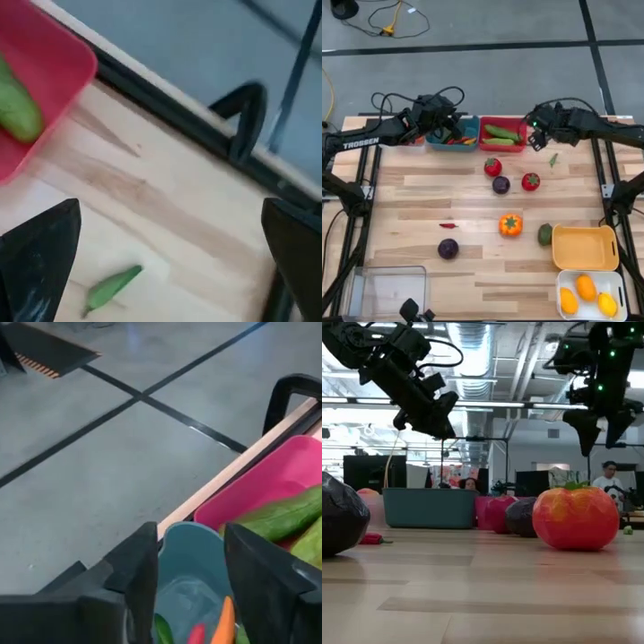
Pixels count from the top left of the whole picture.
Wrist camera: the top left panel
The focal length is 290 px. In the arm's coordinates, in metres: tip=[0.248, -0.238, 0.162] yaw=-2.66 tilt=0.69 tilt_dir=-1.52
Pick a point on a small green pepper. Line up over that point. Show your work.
Small green pepper: at (110, 286)
Going straight down, the gripper lands at: (96, 229)
Error right in the picture ≈ 0.013 m
Error up in the picture ≈ -0.049 m
Picture right, in the arm's axes = (cos(yaw), sin(yaw)) = (cos(-2.66), sin(-2.66)) = (-0.886, -0.463)
Picture up, in the arm's axes = (-sin(yaw), cos(yaw)) = (0.463, -0.886)
Move = error right * picture right + error up * picture up = 0.013 * (-0.886, -0.463) + (-0.049) * (0.463, -0.886) = (-0.034, 0.037) m
Target = tip + move = (0.248, -0.238) + (-0.034, 0.037) = (0.214, -0.201) m
Distance to move = sqrt((-0.034)^2 + 0.037^2) = 0.050 m
Already lined up (within 0.02 m)? 0.050 >= 0.02, so no
